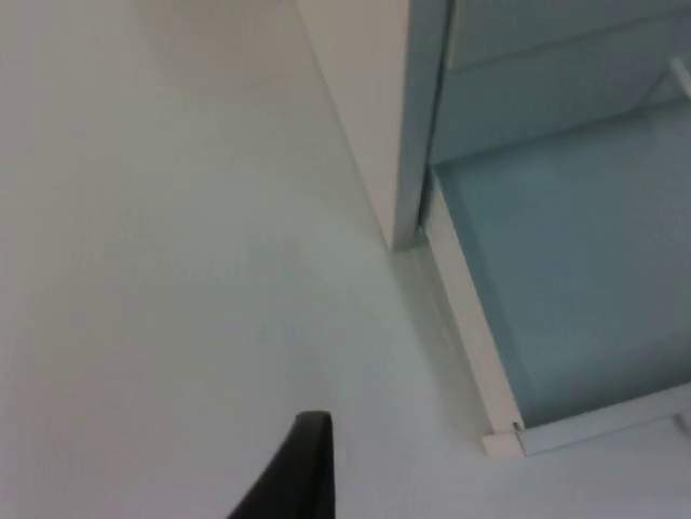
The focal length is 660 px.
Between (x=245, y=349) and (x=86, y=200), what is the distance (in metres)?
0.158

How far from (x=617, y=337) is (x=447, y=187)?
0.147 meters

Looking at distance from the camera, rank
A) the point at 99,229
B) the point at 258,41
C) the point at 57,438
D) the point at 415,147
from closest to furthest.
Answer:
the point at 415,147 < the point at 57,438 < the point at 99,229 < the point at 258,41

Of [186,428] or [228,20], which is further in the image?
[228,20]

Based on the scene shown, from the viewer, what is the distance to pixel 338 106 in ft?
1.585

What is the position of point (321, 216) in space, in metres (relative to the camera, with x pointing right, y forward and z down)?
(-0.020, 0.455, -0.038)

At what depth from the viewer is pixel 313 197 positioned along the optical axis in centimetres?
46.2

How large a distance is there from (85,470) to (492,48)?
0.318 m

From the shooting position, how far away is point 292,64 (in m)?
0.508

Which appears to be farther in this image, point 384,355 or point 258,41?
point 258,41

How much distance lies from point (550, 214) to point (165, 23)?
0.330 metres

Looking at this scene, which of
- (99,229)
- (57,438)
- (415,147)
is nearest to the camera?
(415,147)

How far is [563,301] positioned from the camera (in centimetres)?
42.7

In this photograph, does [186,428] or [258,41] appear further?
[258,41]

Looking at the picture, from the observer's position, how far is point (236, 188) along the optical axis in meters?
0.464

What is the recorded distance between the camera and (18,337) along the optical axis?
0.422m

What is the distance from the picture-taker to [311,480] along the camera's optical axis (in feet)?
0.301

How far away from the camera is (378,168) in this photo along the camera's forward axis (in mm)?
396

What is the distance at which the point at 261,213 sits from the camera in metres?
0.456

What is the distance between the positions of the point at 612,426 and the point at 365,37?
26.0cm

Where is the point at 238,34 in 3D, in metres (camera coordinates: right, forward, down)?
(-0.087, 0.520, -0.185)

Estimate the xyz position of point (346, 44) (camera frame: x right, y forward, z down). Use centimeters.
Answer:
(-0.2, 38.0, -12.9)

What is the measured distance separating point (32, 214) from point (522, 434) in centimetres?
34.8
